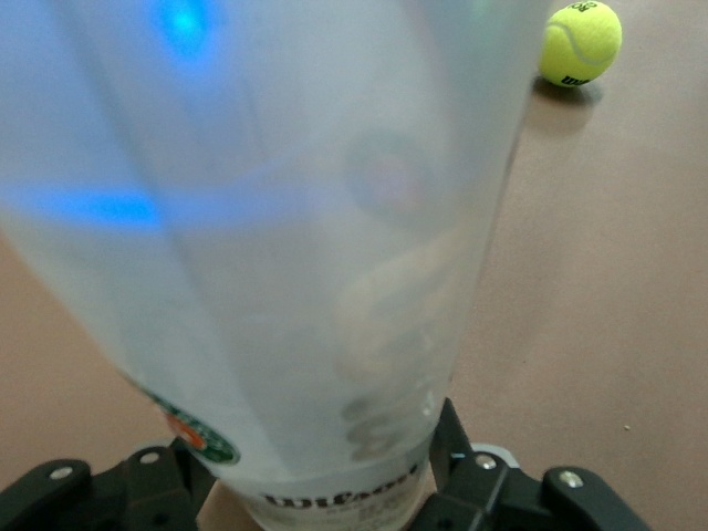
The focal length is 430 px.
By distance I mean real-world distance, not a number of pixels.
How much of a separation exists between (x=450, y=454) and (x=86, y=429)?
156 mm

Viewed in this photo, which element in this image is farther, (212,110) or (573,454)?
(573,454)

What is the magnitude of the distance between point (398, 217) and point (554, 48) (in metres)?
0.362

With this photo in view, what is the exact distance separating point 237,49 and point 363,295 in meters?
0.044

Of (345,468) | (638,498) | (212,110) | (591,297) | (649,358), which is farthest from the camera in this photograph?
(591,297)

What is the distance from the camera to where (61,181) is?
78mm

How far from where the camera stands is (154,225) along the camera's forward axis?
0.067 metres

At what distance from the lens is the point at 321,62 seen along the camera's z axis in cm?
6.5

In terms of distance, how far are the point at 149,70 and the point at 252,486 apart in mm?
89

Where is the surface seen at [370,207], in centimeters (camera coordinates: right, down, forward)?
(0.2, -1.2, 7.9)

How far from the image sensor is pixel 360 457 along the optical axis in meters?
0.088

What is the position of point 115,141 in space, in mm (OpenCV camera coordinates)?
(-40, -21, 70)

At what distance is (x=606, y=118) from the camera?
364mm

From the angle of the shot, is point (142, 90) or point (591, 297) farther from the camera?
point (591, 297)

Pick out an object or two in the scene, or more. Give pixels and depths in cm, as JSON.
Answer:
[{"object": "can", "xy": [288, 277], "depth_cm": 6.8}]

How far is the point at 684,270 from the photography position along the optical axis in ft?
0.843

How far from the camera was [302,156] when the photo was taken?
0.069 meters

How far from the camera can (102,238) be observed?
0.072m
